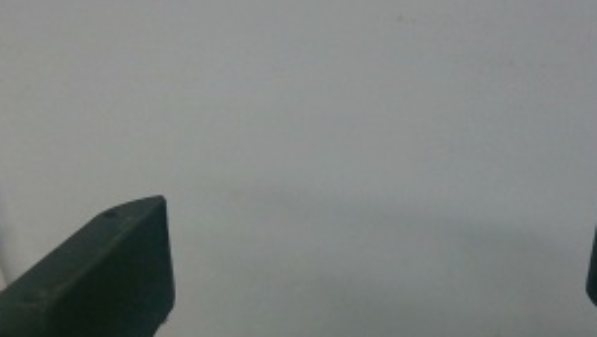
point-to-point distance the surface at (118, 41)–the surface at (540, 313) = 208 millimeters.
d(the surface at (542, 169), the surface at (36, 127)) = 195 millimeters.
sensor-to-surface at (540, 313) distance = 129 millimeters.
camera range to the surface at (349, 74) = 197 millimeters.
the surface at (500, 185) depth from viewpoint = 156 millimeters.
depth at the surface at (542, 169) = 157 millimeters.
